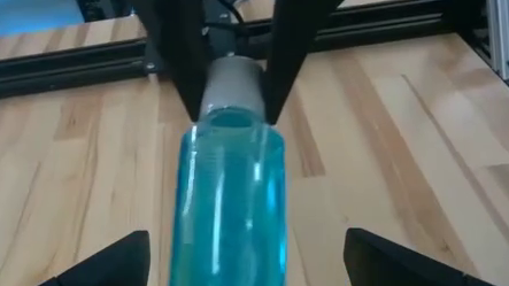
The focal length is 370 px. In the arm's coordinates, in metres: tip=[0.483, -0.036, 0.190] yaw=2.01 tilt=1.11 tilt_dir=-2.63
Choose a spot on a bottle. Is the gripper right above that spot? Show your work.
Bottle: pixel (228, 262)
Spot straight below the gripper: (252, 243)
Gap right in the picture ~ -0.007 m
Gap up in the picture ~ -0.006 m
Picture right, in the arm's axes = (cos(yaw), sin(yaw)) = (cos(2.01), sin(2.01)) = (-0.425, 0.905)
Picture up, in the arm's axes = (-sin(yaw), cos(yaw)) = (-0.905, -0.425)
Move = gap right * picture right + gap up * picture up = -0.007 * (-0.425, 0.905) + (-0.006) * (-0.905, -0.425) = (0.008, -0.004) m
New position = tip + move = (0.483, -0.036) + (0.008, -0.004) = (0.491, -0.040) m
Length of the move = sqrt(0.008**2 + (-0.004)**2) = 0.009 m
Lined up (within 0.02 m)? 0.009 < 0.02, so yes
